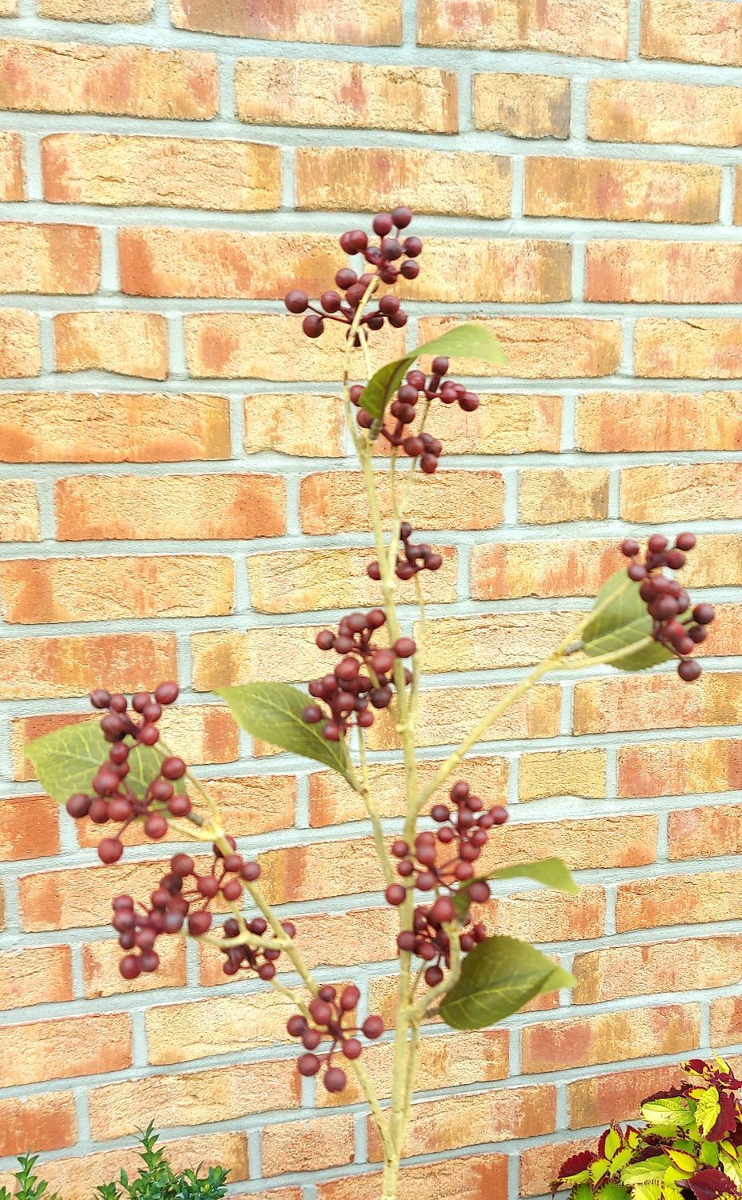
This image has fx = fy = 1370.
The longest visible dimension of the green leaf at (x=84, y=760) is 9.6 centimeters.
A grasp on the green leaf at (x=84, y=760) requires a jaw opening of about 4.2 centimeters.
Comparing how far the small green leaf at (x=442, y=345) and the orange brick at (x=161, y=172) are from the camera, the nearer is the small green leaf.
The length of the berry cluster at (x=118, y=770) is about 9.7 centimeters.
